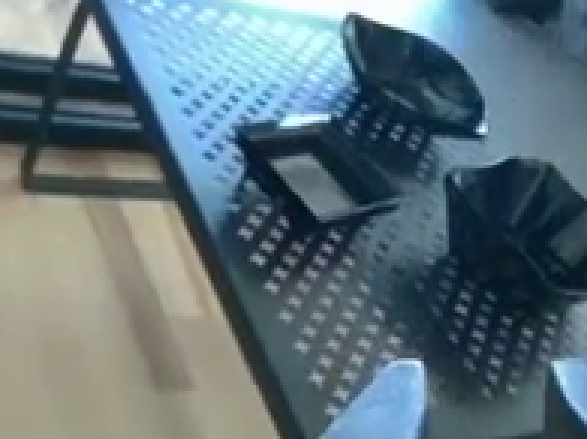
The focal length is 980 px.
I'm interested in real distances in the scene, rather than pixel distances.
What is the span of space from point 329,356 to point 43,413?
18.6 cm

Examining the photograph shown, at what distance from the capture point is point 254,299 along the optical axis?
1.315 feet

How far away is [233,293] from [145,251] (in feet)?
0.778

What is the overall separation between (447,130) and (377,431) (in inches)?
18.67

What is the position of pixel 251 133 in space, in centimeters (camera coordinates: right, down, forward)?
(-1.8, -4.0, 46.2)

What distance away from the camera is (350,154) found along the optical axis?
47.6 cm

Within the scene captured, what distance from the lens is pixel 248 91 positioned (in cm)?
51.9

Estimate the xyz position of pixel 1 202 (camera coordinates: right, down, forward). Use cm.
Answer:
(-17.1, -1.0, 61.2)

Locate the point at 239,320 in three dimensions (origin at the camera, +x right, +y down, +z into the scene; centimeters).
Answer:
(-2.0, 4.0, 39.5)

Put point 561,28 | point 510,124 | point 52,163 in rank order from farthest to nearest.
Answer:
point 561,28 > point 510,124 > point 52,163

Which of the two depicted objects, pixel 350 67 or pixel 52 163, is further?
pixel 52 163

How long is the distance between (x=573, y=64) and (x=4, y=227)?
3257 mm

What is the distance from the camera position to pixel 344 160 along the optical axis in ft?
1.550

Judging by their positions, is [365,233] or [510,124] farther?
[510,124]

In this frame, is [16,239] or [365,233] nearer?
[365,233]

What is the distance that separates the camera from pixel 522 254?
18.25 inches

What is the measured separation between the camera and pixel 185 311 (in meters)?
0.604

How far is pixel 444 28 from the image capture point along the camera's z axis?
328.5cm

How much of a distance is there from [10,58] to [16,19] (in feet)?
0.255

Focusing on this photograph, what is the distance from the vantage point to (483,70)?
125.86 inches

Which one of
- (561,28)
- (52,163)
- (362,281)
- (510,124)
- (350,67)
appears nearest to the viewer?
(362,281)

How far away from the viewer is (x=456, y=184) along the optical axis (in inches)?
18.60

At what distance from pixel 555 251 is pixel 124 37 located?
0.242 m
